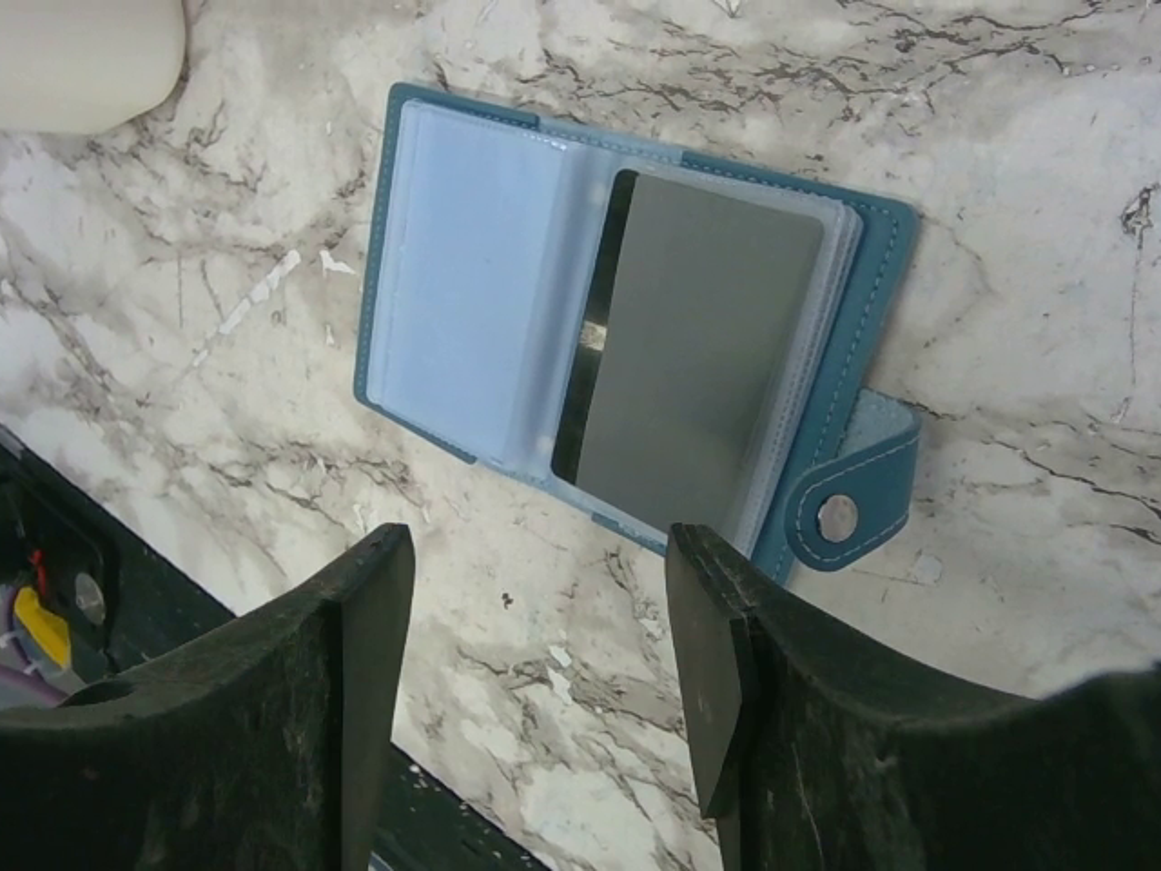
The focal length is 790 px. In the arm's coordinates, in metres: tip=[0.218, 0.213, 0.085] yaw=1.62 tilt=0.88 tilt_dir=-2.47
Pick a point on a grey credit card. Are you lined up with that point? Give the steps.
Grey credit card: pixel (702, 271)
Where the gripper would land if lowered vertically: (691, 471)
Offset right in the image ≈ 0.003 m
Offset up in the image ≈ 0.050 m
Image right, in the arm's axes = (cos(yaw), sin(yaw)) = (cos(1.62), sin(1.62)) = (-0.049, 0.999)
Image up, in the arm's axes = (-sin(yaw), cos(yaw)) = (-0.999, -0.049)
Move = offset right × image right + offset up × image up = 0.003 × (-0.049, 0.999) + 0.050 × (-0.999, -0.049) = (-0.050, 0.001) m
Target = tip + move = (0.218, 0.213) + (-0.050, 0.001) = (0.168, 0.214) m
Distance to move = √((-0.050)² + 0.001²) = 0.050 m
Lined up (within 0.02 m)? 0.050 ≥ 0.02, so no
